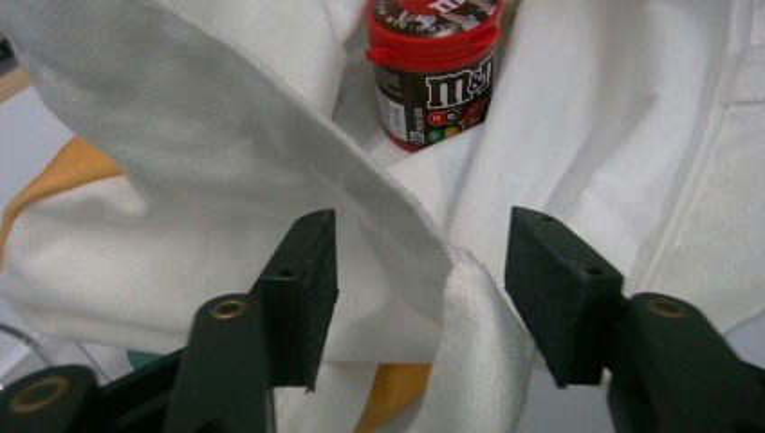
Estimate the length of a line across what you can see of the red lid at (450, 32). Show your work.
Real span ~ 5.6 cm
Opposite edges: (370, 32), (497, 32)
Apparent span = 497 - 370 = 127 px
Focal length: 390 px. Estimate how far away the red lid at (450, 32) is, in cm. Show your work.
Distance = focal length * real span / apparent span = 390 * 5.6 / 127 = 17.2 cm
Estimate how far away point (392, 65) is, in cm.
18.2
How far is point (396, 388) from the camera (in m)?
0.137
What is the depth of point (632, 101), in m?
0.172
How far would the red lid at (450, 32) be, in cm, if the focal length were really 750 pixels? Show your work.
Distance = focal length * real span / apparent span = 750 * 5.6 / 127 = 33.1 cm
